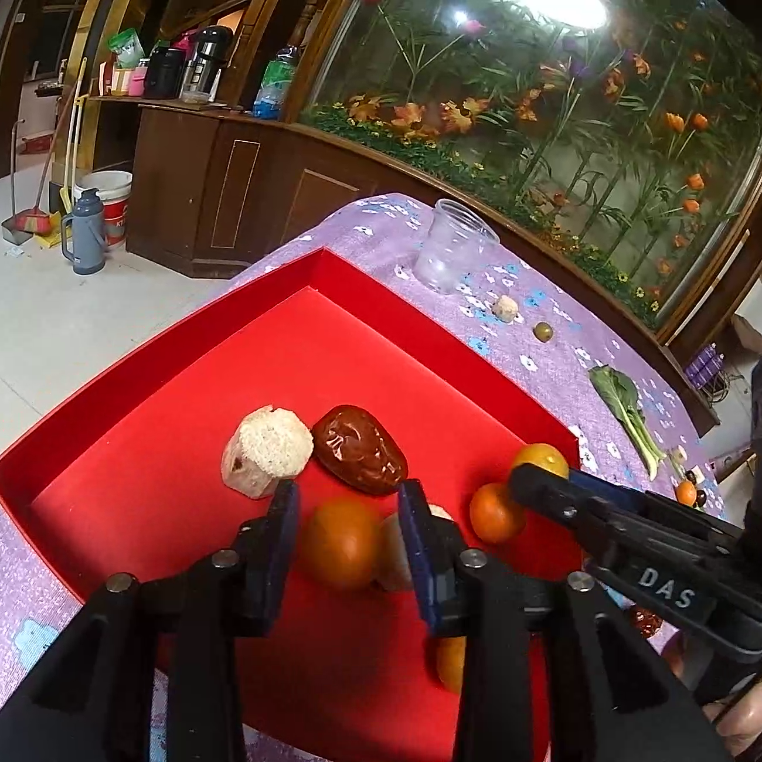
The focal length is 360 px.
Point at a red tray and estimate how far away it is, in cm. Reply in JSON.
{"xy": [111, 485], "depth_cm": 11.5}
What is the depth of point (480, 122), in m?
0.932
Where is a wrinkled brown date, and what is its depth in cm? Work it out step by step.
Position in the image: (356, 448)
Edges: (335, 476), (383, 428)
Size in the image = sqrt((383 - 335)**2 + (476 - 428)**2) = 68 px
Actual size ~ 3.0 cm
Distance = focal length * actual size / size in the image = 360 * 3.0 / 68 = 15.9 cm
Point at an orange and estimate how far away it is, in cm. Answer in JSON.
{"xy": [339, 541], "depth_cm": 11.6}
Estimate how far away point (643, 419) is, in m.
0.376
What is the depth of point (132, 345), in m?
1.086
